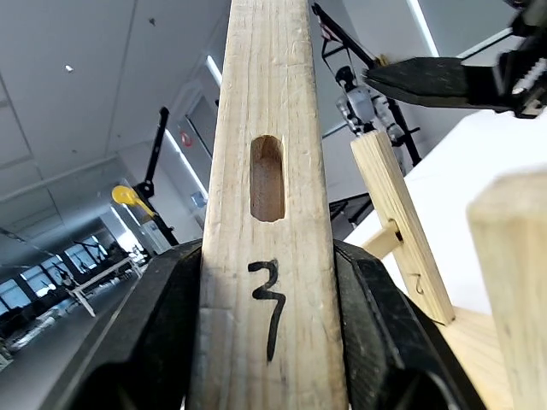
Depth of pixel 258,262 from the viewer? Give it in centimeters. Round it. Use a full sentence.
In this image, the depth of pixel 258,262 is roughly 7 centimeters.
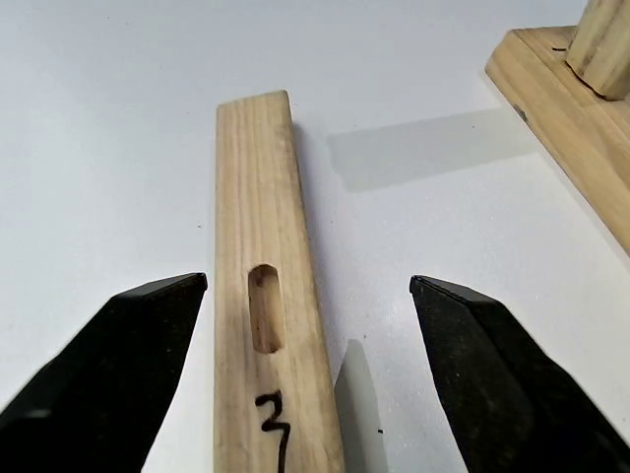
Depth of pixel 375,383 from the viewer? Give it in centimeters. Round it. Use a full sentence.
In this image, the depth of pixel 375,383 is roughly 11 centimeters.
